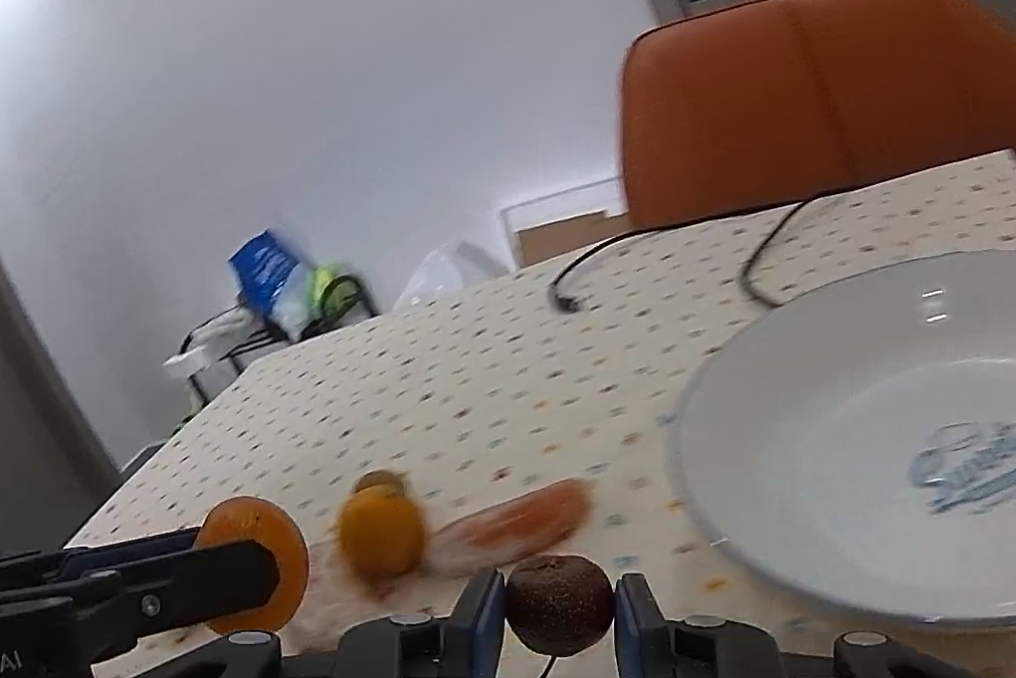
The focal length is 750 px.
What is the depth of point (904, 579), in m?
0.203
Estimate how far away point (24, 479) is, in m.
2.242
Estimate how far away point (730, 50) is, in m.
0.629
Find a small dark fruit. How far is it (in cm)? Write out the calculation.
Position in the image: (559, 605)
Opposite edges: (537, 559), (583, 651)
Span in the image = sqrt((583 - 537)^2 + (651 - 559)^2) = 103 px
True span ≈ 1.8 cm
Depth = focal length * true span / span in the image = 750 * 1.8 / 103 = 13.1 cm
